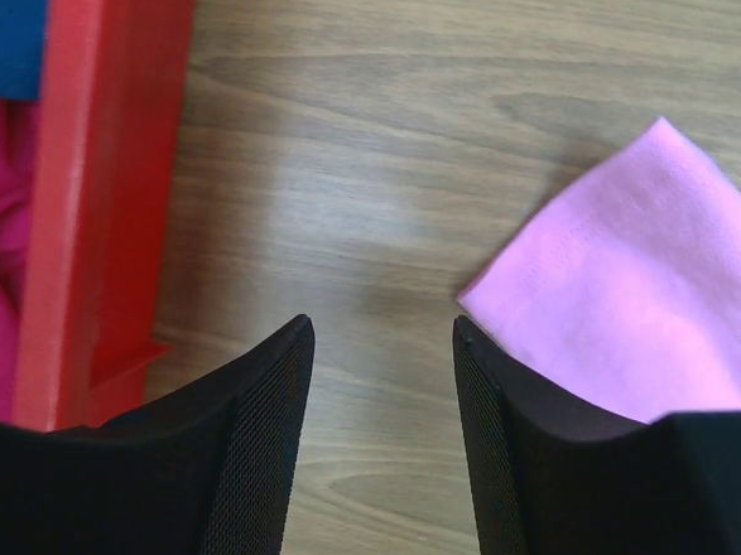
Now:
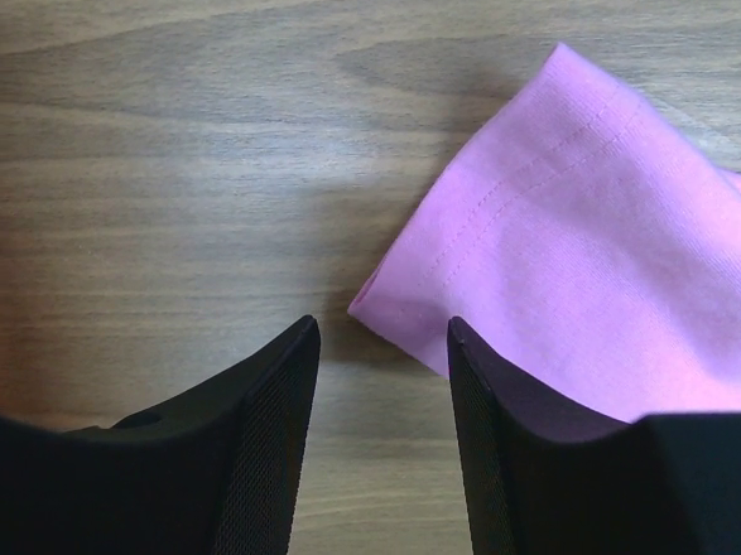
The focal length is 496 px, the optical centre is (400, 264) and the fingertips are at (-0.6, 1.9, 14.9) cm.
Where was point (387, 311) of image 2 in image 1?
[489, 303]
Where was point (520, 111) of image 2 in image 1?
[623, 159]
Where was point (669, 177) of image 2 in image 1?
[727, 217]
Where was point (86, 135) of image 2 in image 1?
[297, 120]
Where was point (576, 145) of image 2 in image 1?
[661, 187]
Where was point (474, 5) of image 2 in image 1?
[598, 78]
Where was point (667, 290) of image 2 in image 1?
[713, 313]
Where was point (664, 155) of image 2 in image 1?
[724, 202]
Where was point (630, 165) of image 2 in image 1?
[699, 206]
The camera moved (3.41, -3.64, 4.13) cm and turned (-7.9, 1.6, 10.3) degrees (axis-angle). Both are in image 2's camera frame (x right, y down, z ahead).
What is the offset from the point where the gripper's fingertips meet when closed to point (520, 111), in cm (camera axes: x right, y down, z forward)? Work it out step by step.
Same point in image 1: (623, 159)
Lens distortion: small
Without the rotation = (623, 159) rotated by (7.9, -1.6, -10.3) degrees = (587, 48)
Disparity in x = 587 - 520 = 67 px
Pixels from centre = 587 - 400 = 187 px
Depth = (focal length * move right - pixels from centre * move ahead) / disparity = (496 * 3.41 - 187 * 4.13) / 67 = (1691.36 - 772.31) / 67 = 919.05 / 67 = 13.7 cm
Right of the camera = (x - centre x) * depth / focal length = (520 - 400) * 13.7 / 496 = 3.3 cm
Down from the camera = (y - centre y) * depth / focal length = (111 - 264) * 13.7 / 496 = -4.2 cm
From the fingertips = (right, down, depth) - fingertips = (3.3, -4.2, 13.7) - (-0.6, 1.9, 14.9) = (3.9, -6.1, -1.2) cm
Between the fingers? no
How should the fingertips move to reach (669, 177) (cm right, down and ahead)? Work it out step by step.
Same point in image 1: (727, 217)
Lens distortion: small
Without the rotation = (727, 217) rotated by (7.9, -1.6, -10.3) degrees = (697, 90)
Disparity in y = 90 - 177 = -87 px
Pixels from centre = 90 - 264 = -174 px
Depth = (focal length * move down - pixels from centre * move ahead) / disparity = (496 * (-3.64) - (-174) * 4.13) / (-87) = (-1805.44 - (-718.62)) / (-87) = -1086.82 / (-87) = 12.5 cm
Right of the camera = (x - centre x) * depth / focal length = (669 - 400) * 12.5 / 496 = 6.8 cm
Down from the camera = (y - centre y) * depth / focal length = (177 - 264) * 12.5 / 496 = -2.2 cm
From the fingertips = (right, down, depth) - fingertips = (6.8, -2.2, 12.5) - (-0.6, 1.9, 14.9) = (7.4, -4.1, -2.4) cm
Between the fingers? no
